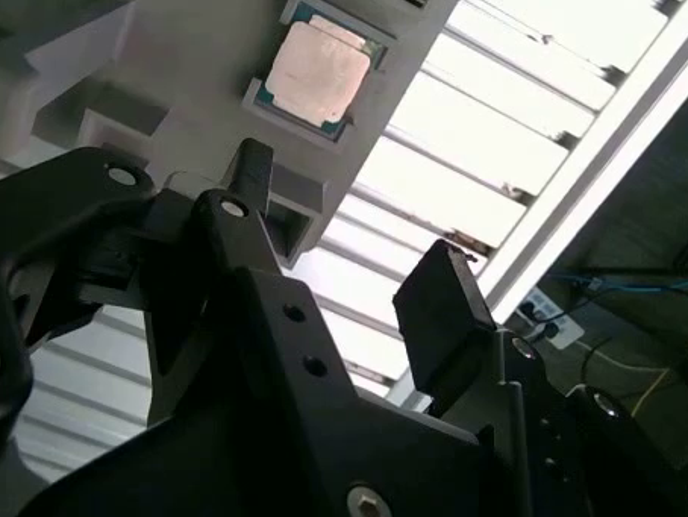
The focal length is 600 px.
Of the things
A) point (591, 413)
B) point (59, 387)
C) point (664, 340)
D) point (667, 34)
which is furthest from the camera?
point (664, 340)

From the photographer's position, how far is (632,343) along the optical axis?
1453 millimetres

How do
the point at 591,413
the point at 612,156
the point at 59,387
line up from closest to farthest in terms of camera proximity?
the point at 591,413
the point at 612,156
the point at 59,387

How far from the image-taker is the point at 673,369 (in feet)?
4.90

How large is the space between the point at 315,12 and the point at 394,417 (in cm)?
24.1

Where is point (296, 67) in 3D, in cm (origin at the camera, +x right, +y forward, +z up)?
(-2.4, 29.3, 9.4)

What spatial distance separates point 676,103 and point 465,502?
319mm

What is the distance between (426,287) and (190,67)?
21.3cm

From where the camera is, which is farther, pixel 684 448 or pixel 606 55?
pixel 684 448

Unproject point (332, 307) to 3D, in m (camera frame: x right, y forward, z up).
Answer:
(-0.008, 0.392, -0.031)

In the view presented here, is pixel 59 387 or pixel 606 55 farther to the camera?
pixel 59 387

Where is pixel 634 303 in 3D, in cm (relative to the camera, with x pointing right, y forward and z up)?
(65.1, 138.6, -10.2)

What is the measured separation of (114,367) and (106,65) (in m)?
0.21

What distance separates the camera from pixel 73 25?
0.747 feet

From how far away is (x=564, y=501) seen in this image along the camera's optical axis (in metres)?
0.08

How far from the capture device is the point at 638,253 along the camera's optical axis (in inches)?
52.93

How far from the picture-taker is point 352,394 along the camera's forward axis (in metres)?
0.08

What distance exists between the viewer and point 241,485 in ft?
0.22

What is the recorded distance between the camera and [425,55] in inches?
12.07

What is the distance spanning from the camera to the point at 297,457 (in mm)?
65

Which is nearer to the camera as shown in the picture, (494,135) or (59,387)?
(494,135)

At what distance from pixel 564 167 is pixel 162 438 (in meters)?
0.32
